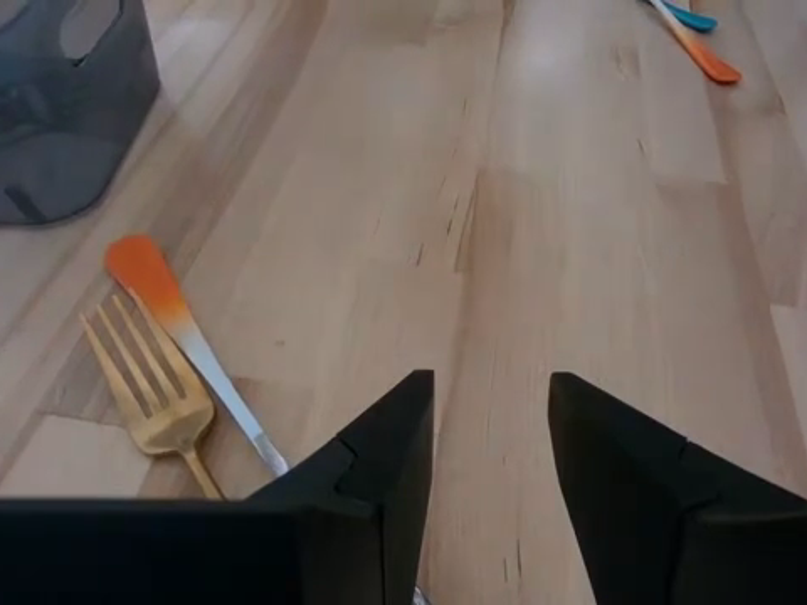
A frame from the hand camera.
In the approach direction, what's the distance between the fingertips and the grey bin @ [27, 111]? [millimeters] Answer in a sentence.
Along the tool axis, the grey bin @ [27, 111] sits beyond the tool tip by 109 mm.
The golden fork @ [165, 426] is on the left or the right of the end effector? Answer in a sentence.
Compared with the jaws, the golden fork @ [165, 426] is off to the left.
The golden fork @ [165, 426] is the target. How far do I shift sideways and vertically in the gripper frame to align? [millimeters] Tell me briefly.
Move 107 mm left and 46 mm down.
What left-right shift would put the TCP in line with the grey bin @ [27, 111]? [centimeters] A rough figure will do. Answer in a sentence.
In the left-right direction, the grey bin @ [27, 111] is displaced from the claw by 16 cm left.
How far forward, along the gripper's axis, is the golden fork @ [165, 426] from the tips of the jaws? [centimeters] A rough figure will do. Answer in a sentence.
The forward distance from the fingertips along the tool axis to the golden fork @ [165, 426] is 6 cm.
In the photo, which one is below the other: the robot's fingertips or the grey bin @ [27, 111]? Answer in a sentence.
The robot's fingertips appear below the grey bin @ [27, 111] in the photo.
